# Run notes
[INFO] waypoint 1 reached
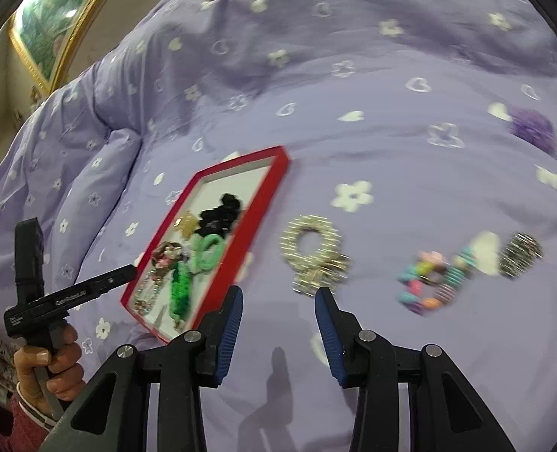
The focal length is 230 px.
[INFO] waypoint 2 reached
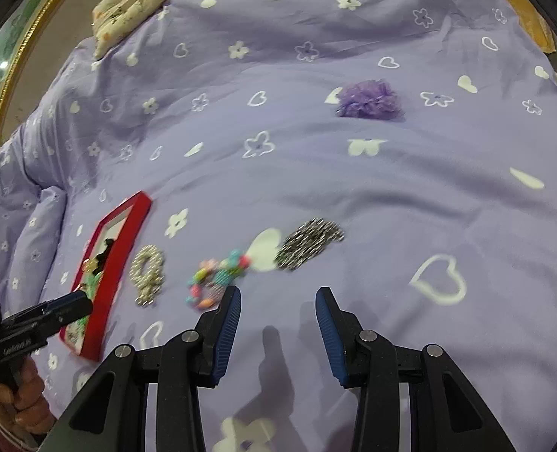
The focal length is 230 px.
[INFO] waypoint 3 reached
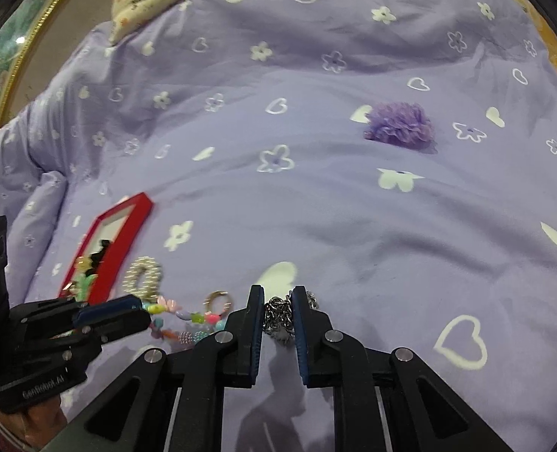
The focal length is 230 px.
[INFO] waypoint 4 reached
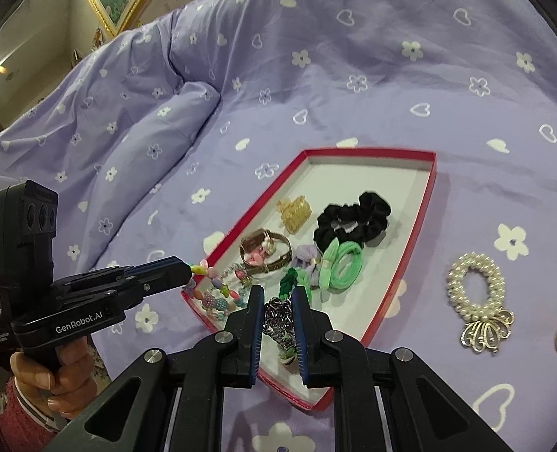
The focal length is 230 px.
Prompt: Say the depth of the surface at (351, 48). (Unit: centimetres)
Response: Looks like 34.3 centimetres.

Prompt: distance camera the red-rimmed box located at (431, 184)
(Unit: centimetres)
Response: Roughly 20.7 centimetres.

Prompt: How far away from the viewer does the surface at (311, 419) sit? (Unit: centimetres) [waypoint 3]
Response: About 9.5 centimetres.

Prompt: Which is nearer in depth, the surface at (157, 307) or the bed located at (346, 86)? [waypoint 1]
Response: The surface at (157, 307) is nearer the lens.

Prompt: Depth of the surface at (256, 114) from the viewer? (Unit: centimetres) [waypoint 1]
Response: About 43.9 centimetres.

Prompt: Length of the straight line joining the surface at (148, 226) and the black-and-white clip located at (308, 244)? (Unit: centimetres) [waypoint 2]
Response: It comes to 26.3 centimetres.

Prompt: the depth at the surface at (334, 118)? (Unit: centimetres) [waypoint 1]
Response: Around 32.2 centimetres.

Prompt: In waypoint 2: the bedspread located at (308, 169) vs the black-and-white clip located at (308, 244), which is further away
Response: The bedspread.

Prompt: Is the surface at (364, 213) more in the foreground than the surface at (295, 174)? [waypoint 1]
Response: Yep

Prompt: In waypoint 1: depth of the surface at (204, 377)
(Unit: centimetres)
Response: Its depth is about 6.3 centimetres.

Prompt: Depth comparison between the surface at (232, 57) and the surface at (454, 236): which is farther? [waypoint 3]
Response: That would be the surface at (232, 57).

